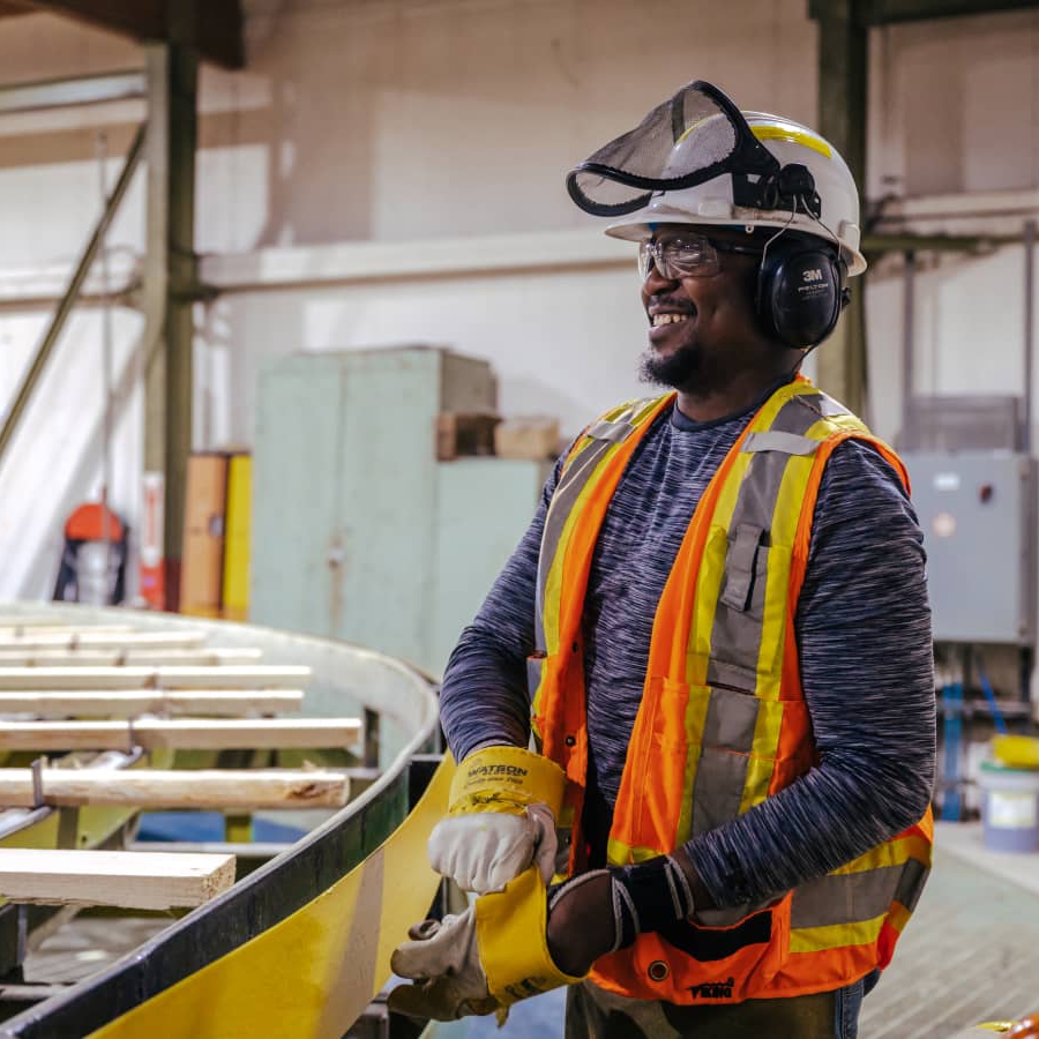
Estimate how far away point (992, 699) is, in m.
6.242
